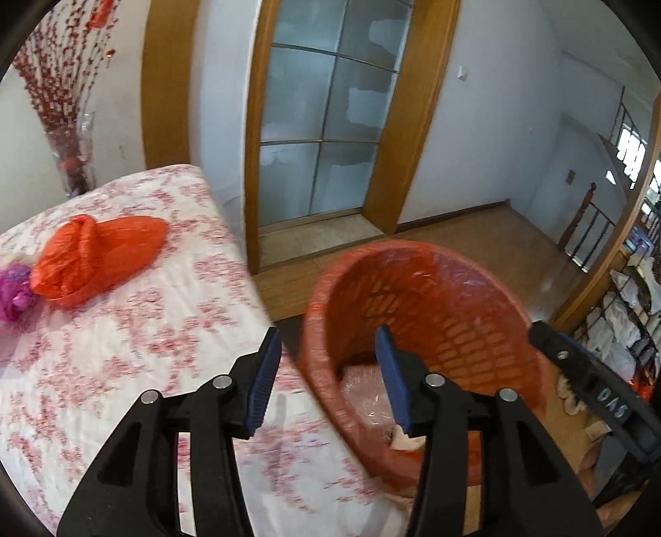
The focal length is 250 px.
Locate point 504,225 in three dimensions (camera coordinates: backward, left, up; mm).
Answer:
(-2491, -2076, 518)

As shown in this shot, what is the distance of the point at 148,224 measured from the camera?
0.209 m

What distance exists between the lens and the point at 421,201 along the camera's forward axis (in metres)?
1.730

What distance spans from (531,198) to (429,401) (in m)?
5.700

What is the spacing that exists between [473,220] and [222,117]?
8.055ft

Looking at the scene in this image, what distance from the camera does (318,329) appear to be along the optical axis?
0.665 feet

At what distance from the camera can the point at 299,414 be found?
141 millimetres

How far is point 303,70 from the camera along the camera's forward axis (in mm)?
952

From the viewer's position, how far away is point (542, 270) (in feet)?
6.341

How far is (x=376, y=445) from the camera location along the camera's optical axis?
0.138 metres

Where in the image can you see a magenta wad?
[14, 289]

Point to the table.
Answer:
[124, 350]

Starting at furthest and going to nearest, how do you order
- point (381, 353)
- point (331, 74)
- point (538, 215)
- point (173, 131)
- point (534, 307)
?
point (538, 215) > point (534, 307) > point (331, 74) > point (173, 131) > point (381, 353)

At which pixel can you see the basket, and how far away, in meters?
(433, 289), 0.341 meters

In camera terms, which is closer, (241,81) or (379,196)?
(241,81)

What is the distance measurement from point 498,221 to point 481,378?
2.963 metres

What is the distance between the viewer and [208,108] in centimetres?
64.0

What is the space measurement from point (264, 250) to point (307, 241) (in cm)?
27.8

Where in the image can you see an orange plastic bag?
(95, 256)

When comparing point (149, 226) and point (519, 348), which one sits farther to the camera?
point (519, 348)

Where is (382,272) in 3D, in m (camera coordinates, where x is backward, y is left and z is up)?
(-0.318, -0.066, -0.004)
